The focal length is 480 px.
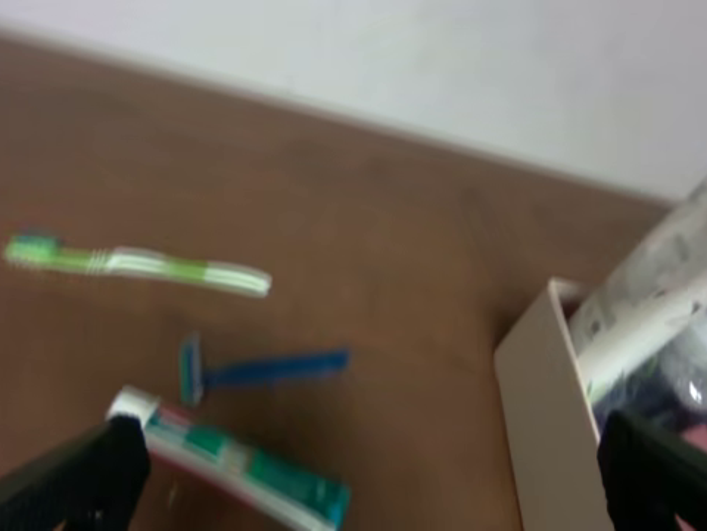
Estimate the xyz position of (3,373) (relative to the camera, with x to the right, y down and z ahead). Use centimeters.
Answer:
(-21.1, 6.5, 28.9)

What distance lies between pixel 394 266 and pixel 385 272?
13mm

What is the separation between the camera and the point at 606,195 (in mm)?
629

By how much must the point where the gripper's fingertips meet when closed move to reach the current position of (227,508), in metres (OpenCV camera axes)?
(-0.071, 0.102, 0.172)

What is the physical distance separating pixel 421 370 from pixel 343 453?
0.301 ft

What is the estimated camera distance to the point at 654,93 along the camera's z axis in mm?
563

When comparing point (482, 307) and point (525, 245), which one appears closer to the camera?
point (482, 307)

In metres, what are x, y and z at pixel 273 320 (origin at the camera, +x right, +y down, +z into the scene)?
(-0.061, 0.042, 0.365)

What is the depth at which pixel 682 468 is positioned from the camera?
2.52 inches

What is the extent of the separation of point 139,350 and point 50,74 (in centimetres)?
37.4

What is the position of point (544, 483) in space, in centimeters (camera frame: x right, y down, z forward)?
(11.4, 13.0, 28.3)

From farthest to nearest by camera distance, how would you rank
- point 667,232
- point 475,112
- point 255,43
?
1. point 475,112
2. point 255,43
3. point 667,232

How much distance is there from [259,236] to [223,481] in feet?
0.688

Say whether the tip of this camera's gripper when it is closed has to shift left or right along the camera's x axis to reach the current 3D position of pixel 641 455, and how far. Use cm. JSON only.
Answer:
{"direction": "right", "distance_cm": 4.5}

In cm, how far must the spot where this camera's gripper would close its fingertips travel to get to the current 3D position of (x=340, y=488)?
21.8

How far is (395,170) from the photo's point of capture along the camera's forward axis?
1.801 feet

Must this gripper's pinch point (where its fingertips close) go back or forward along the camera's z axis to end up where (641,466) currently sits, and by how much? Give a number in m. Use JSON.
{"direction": "back", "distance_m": 0.021}

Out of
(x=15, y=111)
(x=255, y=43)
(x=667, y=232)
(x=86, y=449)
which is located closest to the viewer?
(x=86, y=449)

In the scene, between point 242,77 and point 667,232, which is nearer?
point 667,232

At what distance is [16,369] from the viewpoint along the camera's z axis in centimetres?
29.3

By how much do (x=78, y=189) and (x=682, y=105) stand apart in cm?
66.9

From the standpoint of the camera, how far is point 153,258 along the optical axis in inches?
14.84

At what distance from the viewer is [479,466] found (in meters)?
0.321

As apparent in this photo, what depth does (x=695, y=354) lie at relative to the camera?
276mm

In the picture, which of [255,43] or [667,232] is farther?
[255,43]

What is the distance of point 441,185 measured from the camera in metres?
0.550

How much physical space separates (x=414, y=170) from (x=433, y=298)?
196mm
